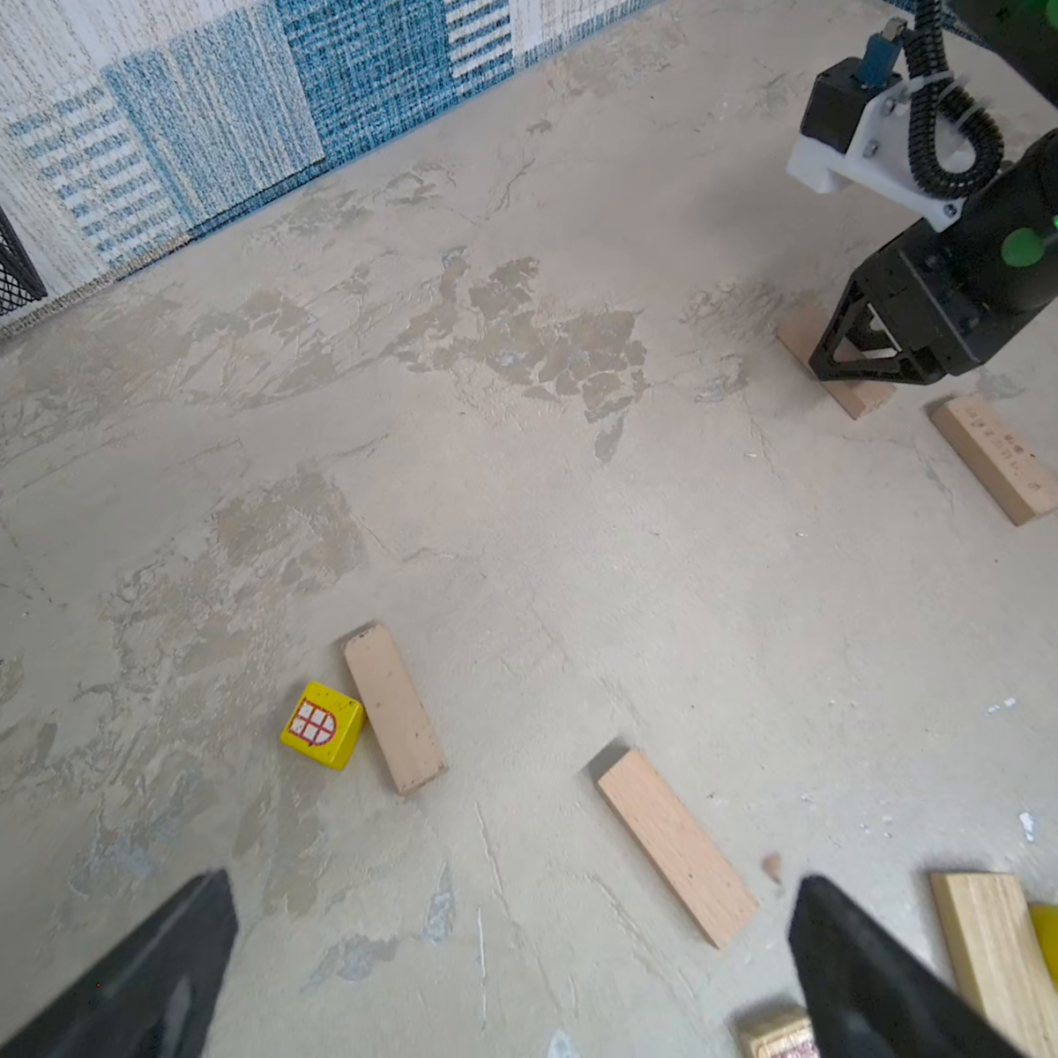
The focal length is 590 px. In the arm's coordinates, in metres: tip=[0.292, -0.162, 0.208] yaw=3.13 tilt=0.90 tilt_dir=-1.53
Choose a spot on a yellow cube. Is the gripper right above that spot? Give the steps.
Yellow cube: pixel (323, 725)
Going straight down, the gripper lands at: (535, 820)
Error right in the image ~ -0.098 m
Error up in the image ~ 0.039 m
Image right, in the arm's axes = (cos(yaw), sin(yaw)) = (cos(3.13), sin(3.13)) = (-1.000, 0.012)
Image up, in the arm's axes = (-sin(yaw), cos(yaw)) = (-0.012, -1.000)
Move = error right * image right + error up * image up = -0.098 * (-1.000, 0.012) + 0.039 * (-0.012, -1.000) = (0.098, -0.040) m
New position = tip + move = (0.292, -0.162) + (0.098, -0.040) = (0.390, -0.202) m
Distance to move = sqrt(0.098**2 + (-0.040)**2) = 0.106 m
Lined up (within 0.02 m)? 0.106 >= 0.02, so no
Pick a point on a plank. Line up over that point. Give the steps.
Plank: pixel (394, 706)
Going straight down, the gripper lands at: (535, 820)
Error right in the image ~ -0.067 m
Error up in the image ~ 0.047 m
Image right, in the arm's axes = (cos(yaw), sin(yaw)) = (cos(3.13), sin(3.13)) = (-1.000, 0.012)
Image up, in the arm's axes = (-sin(yaw), cos(yaw)) = (-0.012, -1.000)
Move = error right * image right + error up * image up = -0.067 * (-1.000, 0.012) + 0.047 * (-0.012, -1.000) = (0.066, -0.048) m
New position = tip + move = (0.292, -0.162) + (0.066, -0.048) = (0.358, -0.210) m
Distance to move = sqrt(0.066**2 + (-0.048)**2) = 0.082 m
Lined up to begin with (within 0.02 m)? 0.082 >= 0.02, so no
